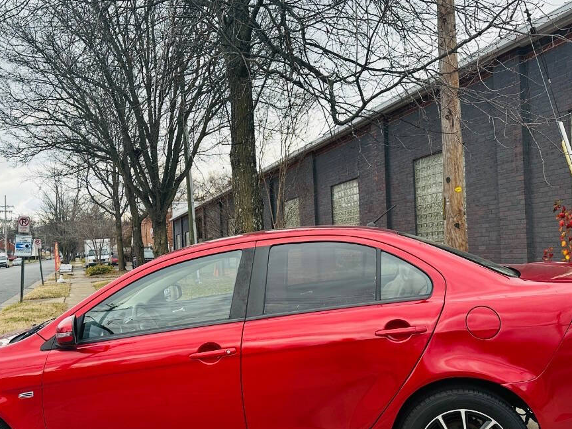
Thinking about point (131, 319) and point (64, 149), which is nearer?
point (131, 319)

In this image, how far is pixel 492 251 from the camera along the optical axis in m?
12.3

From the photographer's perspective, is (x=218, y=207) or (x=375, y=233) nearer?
(x=375, y=233)

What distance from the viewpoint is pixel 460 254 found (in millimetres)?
3735

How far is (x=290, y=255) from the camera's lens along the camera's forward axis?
12.2 ft

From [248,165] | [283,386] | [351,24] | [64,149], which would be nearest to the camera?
[283,386]

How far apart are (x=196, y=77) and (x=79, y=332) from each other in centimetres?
525

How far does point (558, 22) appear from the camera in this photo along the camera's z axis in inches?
390

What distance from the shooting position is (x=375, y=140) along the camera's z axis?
1535cm

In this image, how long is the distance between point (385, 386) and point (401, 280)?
64 cm

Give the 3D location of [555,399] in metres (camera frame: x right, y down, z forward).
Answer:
(1.49, 1.03, 3.34)

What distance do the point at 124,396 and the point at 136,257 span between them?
2647 cm

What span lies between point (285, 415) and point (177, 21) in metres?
5.48

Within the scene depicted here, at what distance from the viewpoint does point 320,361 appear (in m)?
3.35

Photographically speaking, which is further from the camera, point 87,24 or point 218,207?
point 218,207

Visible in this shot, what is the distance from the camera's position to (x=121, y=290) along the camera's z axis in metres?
3.69

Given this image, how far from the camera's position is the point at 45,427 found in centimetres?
340

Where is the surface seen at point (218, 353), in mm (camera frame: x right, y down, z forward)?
(-390, 805, 3370)

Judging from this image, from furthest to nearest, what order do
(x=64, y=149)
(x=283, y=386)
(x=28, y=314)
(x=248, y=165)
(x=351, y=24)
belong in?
(x=64, y=149), (x=28, y=314), (x=248, y=165), (x=351, y=24), (x=283, y=386)

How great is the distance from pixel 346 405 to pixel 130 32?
12.9 m

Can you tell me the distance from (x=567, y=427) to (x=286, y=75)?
5.81m

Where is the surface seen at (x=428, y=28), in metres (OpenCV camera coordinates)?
(1.57, -2.05, 6.81)

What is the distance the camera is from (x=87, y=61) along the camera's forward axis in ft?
45.8
